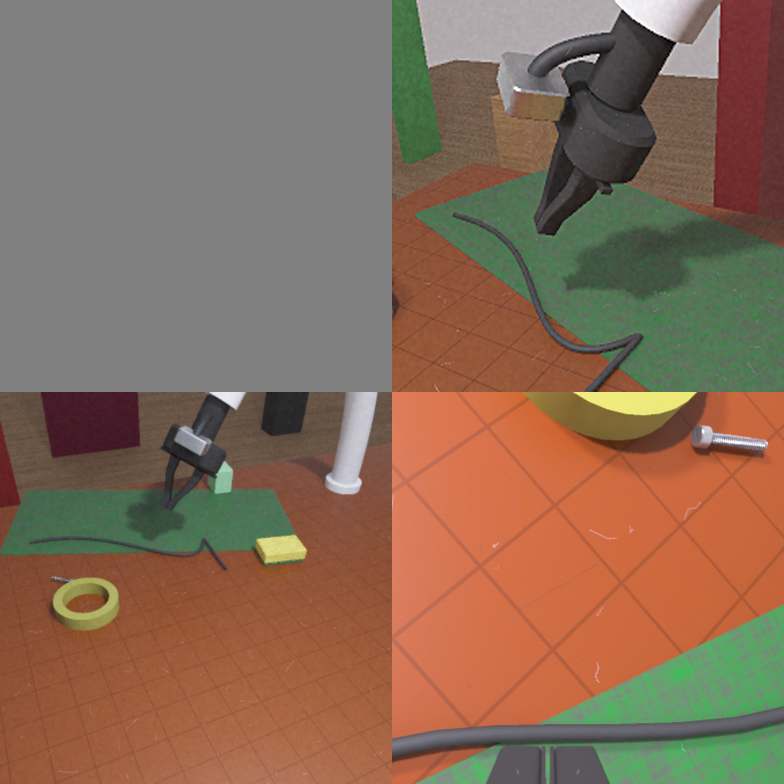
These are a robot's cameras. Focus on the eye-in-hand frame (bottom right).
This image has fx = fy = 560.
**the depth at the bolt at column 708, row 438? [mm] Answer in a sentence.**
The distance from the camera to the bolt at column 708, row 438 is 289 mm.

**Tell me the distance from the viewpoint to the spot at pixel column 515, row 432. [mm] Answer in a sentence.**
The distance between the lens and the spot at pixel column 515, row 432 is 257 mm.

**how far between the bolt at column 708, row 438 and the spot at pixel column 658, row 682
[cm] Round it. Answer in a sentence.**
The bolt at column 708, row 438 and the spot at pixel column 658, row 682 are 13 cm apart.

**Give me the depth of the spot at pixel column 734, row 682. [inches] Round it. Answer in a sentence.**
The spot at pixel column 734, row 682 sits 11 in from the camera.

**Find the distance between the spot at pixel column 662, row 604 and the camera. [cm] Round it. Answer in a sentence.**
The distance between the lens and the spot at pixel column 662, row 604 is 27 cm.

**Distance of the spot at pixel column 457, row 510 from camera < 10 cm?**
No

